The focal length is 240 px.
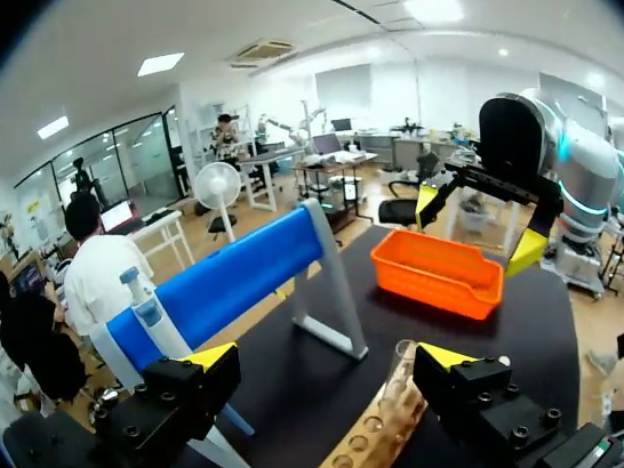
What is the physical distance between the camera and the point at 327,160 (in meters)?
1.983

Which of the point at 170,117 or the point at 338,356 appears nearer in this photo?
the point at 338,356

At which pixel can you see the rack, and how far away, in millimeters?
(370, 452), 174 millimeters

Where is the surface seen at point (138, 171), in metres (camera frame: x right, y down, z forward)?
(-3.873, -1.496, 4.306)

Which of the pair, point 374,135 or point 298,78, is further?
point 298,78

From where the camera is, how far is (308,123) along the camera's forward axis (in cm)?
295.7

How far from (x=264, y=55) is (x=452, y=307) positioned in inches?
177.26

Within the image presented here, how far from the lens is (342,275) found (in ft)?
1.086

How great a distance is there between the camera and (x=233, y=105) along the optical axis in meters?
4.349

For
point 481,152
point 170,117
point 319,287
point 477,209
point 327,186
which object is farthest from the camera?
point 170,117

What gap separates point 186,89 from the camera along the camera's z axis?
3.531 m

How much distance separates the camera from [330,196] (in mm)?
2718

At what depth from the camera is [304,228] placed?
11.65 inches

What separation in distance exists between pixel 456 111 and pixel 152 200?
6768 mm

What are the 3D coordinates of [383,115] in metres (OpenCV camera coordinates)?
(1.565, -2.721, 4.877)

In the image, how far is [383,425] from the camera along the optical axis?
20.1cm

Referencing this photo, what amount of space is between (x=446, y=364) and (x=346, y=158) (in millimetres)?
2204

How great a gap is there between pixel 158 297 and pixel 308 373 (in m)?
0.293
